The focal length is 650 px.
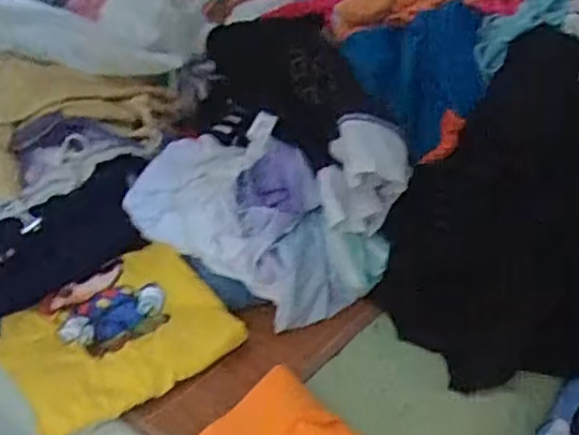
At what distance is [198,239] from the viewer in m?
0.71

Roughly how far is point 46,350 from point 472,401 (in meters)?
0.42

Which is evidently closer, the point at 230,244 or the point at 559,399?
the point at 559,399

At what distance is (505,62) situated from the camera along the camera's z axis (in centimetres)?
73.7

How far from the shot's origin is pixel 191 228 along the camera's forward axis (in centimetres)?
71.6

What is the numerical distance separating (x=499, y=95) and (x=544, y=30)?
0.09m

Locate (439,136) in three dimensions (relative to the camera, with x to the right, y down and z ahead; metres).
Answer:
(0.180, -0.097, 0.778)

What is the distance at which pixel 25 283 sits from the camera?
74.2 cm

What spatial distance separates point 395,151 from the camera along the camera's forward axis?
67.1cm

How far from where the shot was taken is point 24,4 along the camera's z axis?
0.74m

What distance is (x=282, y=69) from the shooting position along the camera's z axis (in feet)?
2.39

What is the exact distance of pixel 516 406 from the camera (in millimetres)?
564

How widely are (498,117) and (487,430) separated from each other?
345 mm

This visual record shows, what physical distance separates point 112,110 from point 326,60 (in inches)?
9.83

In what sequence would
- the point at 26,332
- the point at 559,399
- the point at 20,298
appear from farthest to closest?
the point at 20,298
the point at 26,332
the point at 559,399

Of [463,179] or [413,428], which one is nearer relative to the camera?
[413,428]

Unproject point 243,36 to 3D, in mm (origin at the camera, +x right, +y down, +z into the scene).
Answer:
(-54, -212, 781)

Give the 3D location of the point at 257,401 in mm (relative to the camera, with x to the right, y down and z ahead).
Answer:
(-29, 166, 578)

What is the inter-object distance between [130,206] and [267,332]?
218mm

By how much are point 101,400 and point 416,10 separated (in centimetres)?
59.2

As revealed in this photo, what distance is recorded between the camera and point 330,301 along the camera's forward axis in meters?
0.68

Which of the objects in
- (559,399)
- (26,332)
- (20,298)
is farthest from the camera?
(20,298)

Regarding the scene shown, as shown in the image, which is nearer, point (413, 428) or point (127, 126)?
point (413, 428)
